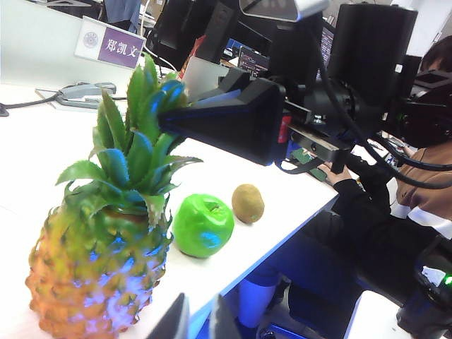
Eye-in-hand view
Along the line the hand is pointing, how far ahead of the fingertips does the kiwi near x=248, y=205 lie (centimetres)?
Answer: Around 37.4 cm
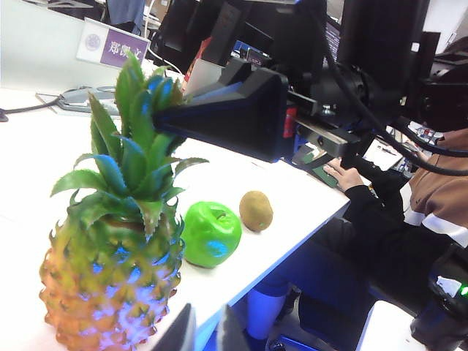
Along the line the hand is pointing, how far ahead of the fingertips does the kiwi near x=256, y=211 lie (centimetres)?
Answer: Around 37.5 cm
